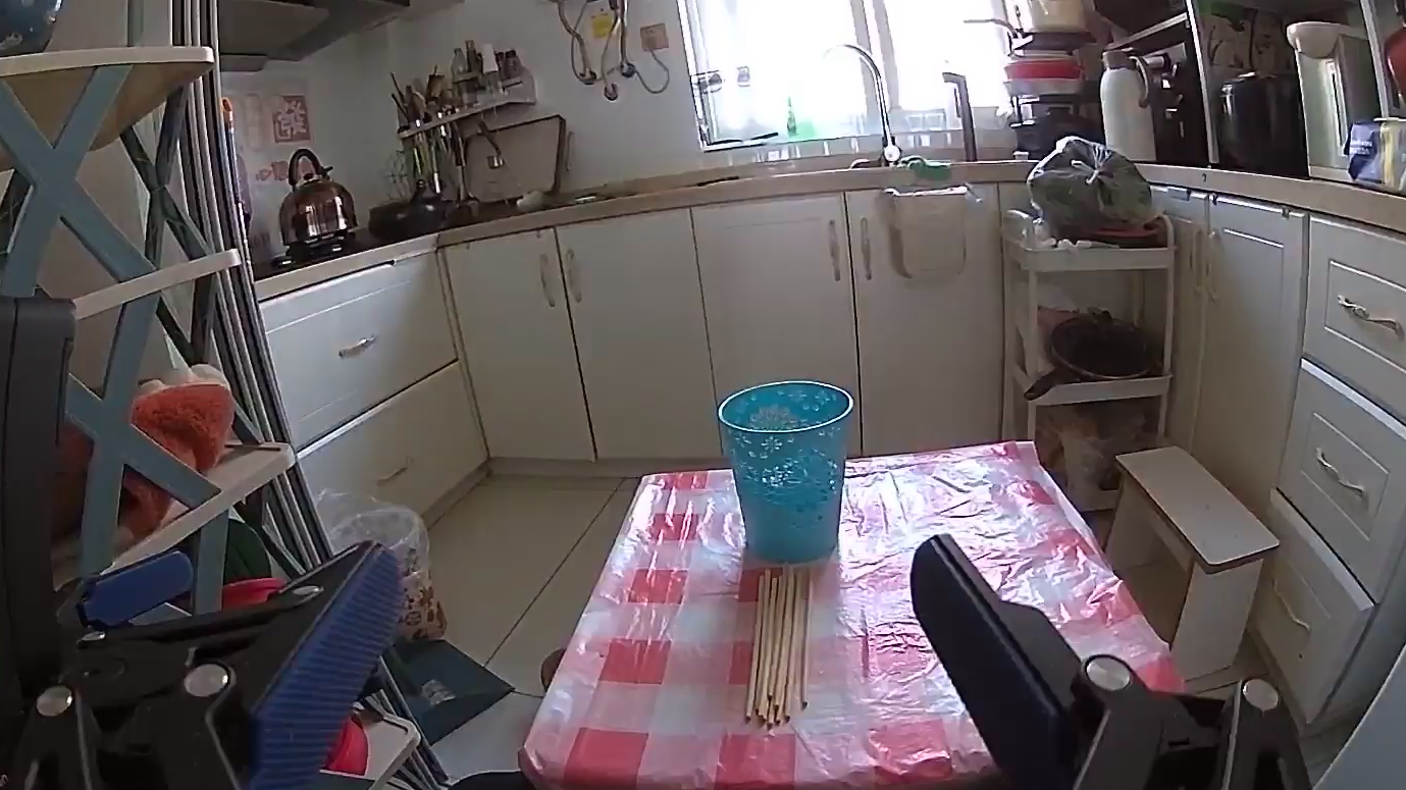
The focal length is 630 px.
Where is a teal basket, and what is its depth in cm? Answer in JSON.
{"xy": [772, 496], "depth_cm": 59.0}
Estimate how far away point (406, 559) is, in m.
1.106
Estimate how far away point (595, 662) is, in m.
0.508
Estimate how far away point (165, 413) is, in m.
0.351
